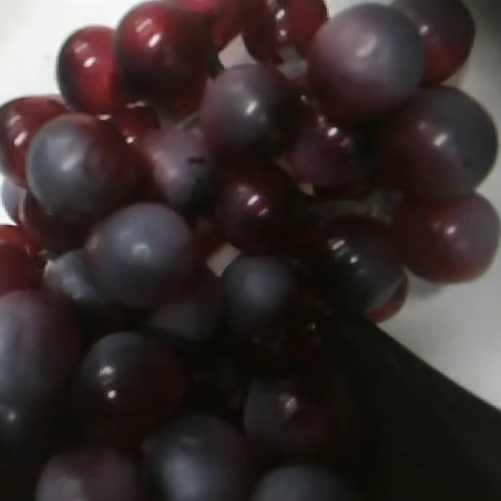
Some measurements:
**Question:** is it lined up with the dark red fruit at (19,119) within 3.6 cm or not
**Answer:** No

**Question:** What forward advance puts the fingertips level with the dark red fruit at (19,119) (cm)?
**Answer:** 0.8

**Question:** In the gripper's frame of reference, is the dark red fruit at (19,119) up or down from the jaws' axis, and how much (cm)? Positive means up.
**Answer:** 5.2

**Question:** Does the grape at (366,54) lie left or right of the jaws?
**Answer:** right

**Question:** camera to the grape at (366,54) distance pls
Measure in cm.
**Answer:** 8.3

